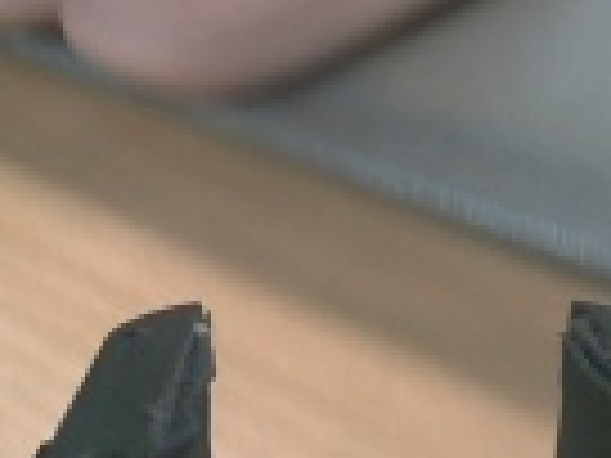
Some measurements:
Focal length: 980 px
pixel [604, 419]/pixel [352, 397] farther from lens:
pixel [352, 397]
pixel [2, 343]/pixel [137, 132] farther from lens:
pixel [137, 132]
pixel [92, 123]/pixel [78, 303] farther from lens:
pixel [92, 123]
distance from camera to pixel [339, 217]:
28 cm
